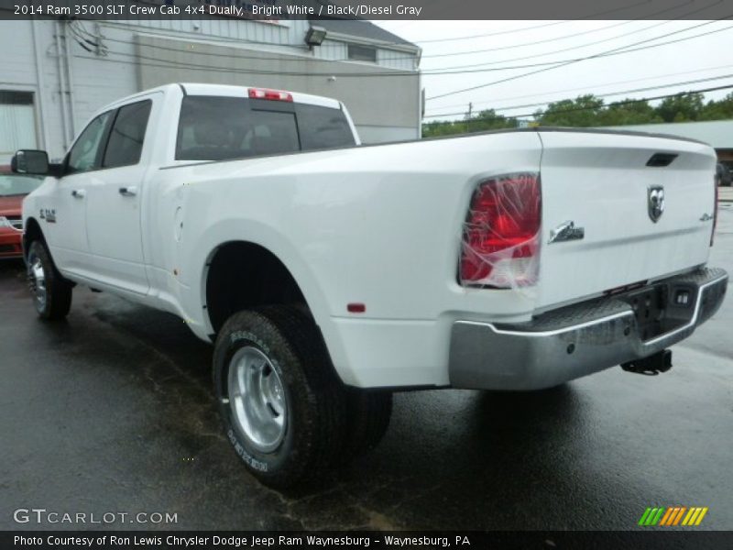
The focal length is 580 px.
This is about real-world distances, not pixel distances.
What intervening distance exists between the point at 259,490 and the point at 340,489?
38 cm

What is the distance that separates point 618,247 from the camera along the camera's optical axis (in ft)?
7.85

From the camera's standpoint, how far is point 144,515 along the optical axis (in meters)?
2.55

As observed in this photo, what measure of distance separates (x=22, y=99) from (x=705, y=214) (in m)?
15.6

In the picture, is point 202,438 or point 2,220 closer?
point 202,438

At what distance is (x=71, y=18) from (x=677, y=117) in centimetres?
7154

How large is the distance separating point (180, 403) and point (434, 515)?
197cm

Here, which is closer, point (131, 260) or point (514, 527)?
point (514, 527)

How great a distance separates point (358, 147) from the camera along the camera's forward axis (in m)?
2.36

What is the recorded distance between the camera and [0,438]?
10.8 ft

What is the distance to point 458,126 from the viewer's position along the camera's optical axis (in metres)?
45.8

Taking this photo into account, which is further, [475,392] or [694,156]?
[475,392]

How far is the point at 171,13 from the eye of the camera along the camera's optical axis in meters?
16.3

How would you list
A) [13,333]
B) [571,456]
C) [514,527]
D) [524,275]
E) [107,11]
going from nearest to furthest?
[524,275]
[514,527]
[571,456]
[13,333]
[107,11]

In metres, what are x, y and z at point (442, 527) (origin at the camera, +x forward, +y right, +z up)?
(2.46, 0.32, -1.07)

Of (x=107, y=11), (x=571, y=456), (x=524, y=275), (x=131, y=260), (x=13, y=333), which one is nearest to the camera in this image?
(x=524, y=275)

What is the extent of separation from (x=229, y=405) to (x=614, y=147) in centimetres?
213

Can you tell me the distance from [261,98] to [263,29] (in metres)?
15.9

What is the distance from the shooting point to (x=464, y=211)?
198 centimetres

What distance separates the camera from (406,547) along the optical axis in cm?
234

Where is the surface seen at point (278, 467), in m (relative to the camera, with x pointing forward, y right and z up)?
(2.58, -0.39, -0.85)

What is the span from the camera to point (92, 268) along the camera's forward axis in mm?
4555

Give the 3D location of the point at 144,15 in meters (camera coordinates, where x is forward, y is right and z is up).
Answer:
(15.66, -5.97, 6.98)
